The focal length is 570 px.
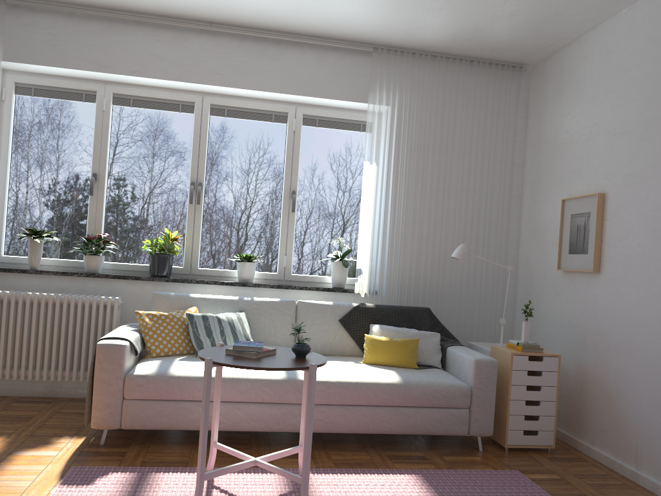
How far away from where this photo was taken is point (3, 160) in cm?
440

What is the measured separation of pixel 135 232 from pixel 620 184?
355 cm

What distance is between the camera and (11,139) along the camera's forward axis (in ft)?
14.5

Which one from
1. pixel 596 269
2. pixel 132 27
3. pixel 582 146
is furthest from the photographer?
pixel 132 27

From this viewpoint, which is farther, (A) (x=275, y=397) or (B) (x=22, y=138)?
(B) (x=22, y=138)

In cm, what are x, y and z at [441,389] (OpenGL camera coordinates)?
(69, -82, -357)

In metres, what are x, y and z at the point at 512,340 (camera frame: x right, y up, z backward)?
(1.23, -0.56, -3.89)

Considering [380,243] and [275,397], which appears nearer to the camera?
[275,397]

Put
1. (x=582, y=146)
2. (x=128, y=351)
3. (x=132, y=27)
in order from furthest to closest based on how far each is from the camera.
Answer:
(x=132, y=27), (x=582, y=146), (x=128, y=351)

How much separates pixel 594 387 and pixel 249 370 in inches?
88.3

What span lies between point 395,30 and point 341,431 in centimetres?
290

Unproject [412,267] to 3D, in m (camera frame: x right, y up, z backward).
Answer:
(0.66, -0.08, -4.66)

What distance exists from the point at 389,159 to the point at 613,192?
5.49 ft

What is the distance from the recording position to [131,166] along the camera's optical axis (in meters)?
4.59

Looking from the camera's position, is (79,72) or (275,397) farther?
(79,72)

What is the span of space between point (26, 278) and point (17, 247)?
37 centimetres

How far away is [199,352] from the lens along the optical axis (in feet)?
8.84

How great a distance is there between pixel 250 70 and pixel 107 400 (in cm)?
268

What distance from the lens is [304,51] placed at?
456cm

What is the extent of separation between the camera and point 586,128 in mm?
4030

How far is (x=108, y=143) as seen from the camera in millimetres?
4536

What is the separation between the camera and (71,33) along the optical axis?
427cm

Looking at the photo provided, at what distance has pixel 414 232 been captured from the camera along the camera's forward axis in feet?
15.3
